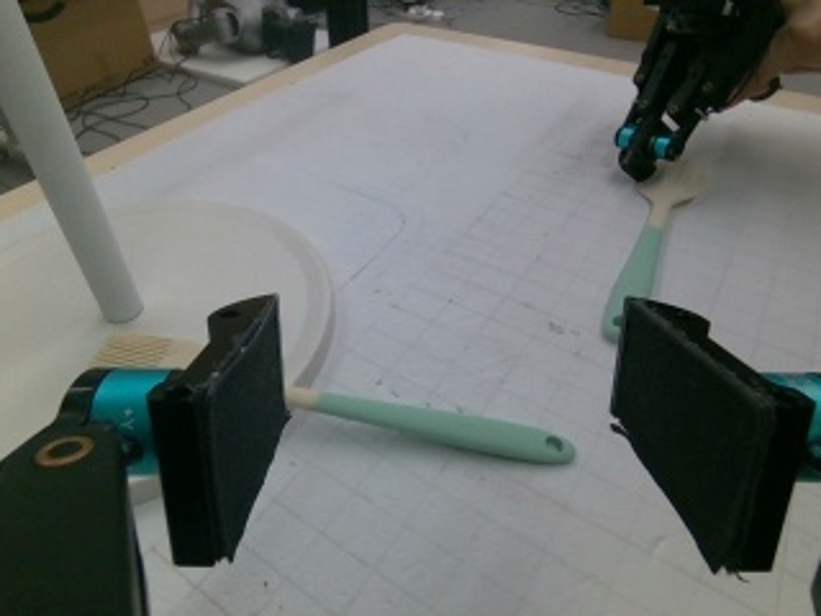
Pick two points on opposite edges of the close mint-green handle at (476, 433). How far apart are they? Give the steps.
True size ≈ 10.6 cm
Edges: (317, 401), (574, 453)
Size in the image = √((574 − 317)² + (453 − 401)²) = 262 px
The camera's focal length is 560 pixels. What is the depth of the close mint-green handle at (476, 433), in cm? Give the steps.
Depth = focal length × true size ÷ size in the image = 560 × 10.6 ÷ 262 = 22.7 cm
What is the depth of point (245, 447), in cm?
8.1
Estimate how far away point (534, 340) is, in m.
0.278
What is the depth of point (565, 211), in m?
0.364
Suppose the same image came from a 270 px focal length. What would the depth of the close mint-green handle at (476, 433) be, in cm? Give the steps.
Depth = focal length × true size ÷ size in the image = 270 × 10.6 ÷ 262 = 10.9 cm
